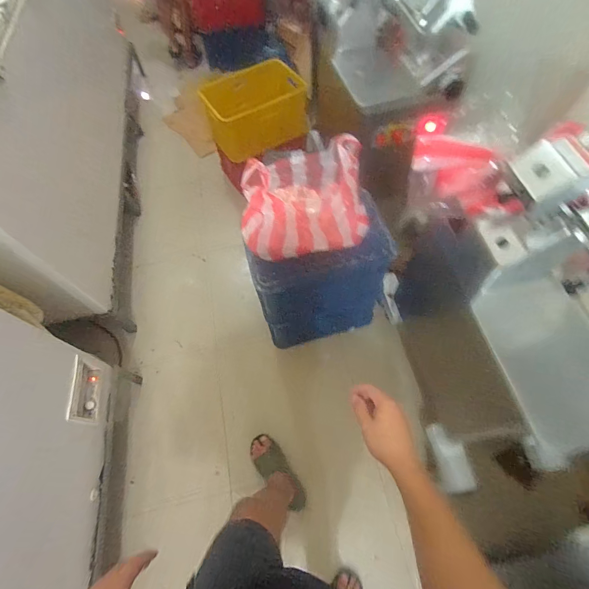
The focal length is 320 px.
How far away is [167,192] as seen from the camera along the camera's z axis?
2.06m

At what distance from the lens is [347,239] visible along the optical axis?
1.01 m

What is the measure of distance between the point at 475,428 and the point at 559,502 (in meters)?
0.33

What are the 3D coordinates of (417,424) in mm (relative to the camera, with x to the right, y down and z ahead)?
(523, 553, 1380)

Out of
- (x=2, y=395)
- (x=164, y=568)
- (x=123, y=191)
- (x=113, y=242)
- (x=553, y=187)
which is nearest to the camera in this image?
(x=553, y=187)

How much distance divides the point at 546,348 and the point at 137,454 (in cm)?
153.8

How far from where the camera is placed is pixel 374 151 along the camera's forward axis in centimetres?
131.9

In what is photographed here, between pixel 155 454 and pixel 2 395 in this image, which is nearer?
pixel 2 395

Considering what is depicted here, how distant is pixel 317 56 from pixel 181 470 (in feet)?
6.36

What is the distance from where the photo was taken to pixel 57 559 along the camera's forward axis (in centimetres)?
94.5

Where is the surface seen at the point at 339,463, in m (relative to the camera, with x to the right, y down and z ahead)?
(0.187, 0.707, 1.351)

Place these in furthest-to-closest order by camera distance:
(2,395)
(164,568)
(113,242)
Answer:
(113,242), (164,568), (2,395)

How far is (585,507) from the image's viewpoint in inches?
37.19

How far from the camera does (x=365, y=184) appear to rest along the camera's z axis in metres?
1.35

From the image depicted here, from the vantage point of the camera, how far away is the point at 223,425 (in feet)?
4.64

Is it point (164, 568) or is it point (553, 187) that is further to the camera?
point (164, 568)

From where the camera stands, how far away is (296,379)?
4.921 ft

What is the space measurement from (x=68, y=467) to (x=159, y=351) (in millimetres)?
615

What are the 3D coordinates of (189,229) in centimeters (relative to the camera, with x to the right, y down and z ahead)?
(-62.0, -38.5, 191.7)

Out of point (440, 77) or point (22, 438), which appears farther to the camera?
point (440, 77)

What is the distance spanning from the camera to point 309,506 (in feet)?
4.30

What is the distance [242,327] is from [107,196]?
2.943ft

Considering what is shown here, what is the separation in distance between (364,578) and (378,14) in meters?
2.02
